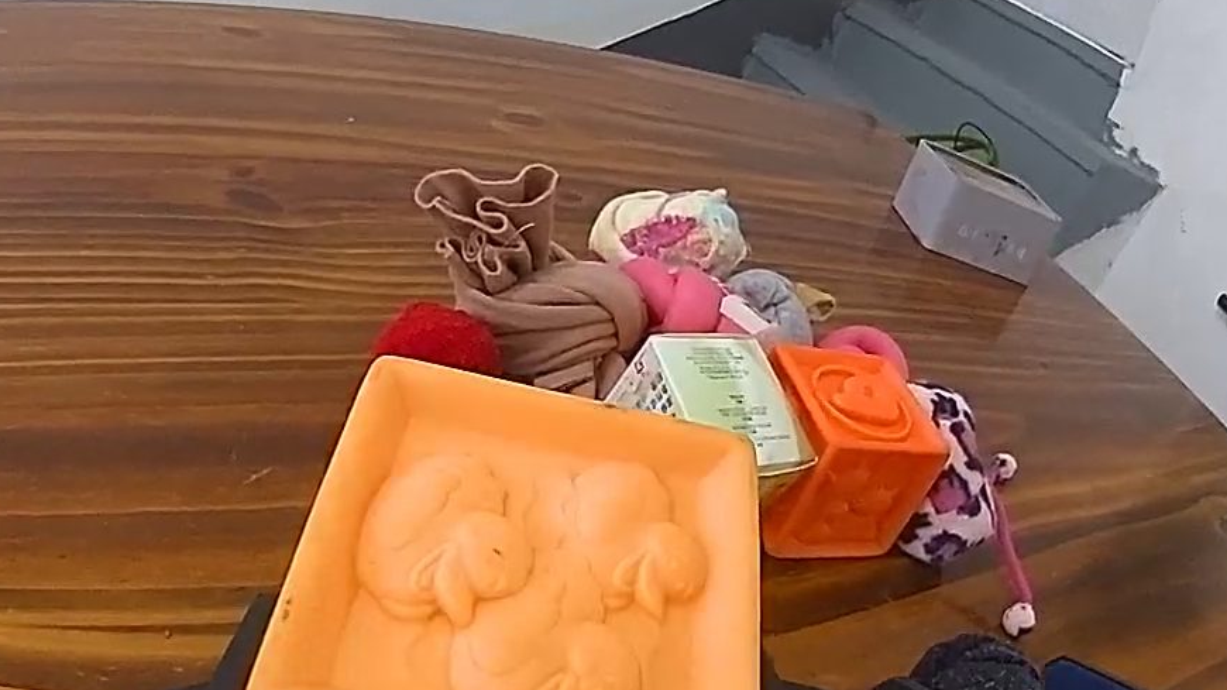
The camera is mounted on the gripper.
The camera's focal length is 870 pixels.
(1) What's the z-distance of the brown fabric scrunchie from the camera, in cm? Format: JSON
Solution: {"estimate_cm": 29.0}
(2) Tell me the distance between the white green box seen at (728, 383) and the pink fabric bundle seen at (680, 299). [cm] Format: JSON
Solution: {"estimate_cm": 5.2}
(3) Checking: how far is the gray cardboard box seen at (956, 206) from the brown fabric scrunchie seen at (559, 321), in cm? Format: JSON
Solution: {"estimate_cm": 40.3}
